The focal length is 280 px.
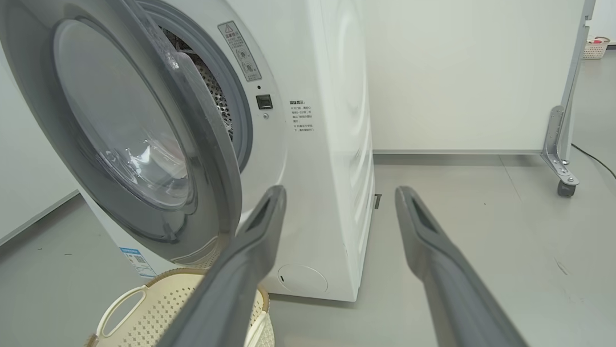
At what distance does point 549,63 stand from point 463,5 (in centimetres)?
27.7

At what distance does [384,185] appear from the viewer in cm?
91.2

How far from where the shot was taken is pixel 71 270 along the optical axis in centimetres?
82.2

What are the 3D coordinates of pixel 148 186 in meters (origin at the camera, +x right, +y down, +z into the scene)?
(-0.279, 0.022, 0.511)

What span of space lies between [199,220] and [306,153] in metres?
0.16

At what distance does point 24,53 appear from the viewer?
15.95 inches

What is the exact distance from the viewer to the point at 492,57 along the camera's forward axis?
70.8cm

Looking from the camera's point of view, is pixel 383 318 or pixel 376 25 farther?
pixel 376 25

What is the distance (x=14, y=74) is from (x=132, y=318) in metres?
0.43

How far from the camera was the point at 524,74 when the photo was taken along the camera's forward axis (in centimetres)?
70.8

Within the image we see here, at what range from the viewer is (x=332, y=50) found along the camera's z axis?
35.3cm

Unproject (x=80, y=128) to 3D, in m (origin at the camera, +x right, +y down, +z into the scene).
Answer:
(-0.376, -0.074, 0.482)

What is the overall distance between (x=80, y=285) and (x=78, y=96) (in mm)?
562

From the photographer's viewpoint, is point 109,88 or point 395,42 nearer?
point 109,88

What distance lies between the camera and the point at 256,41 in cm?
32.6

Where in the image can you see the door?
(118, 128)

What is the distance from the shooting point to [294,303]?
23.45 inches

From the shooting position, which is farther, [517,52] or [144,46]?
[517,52]
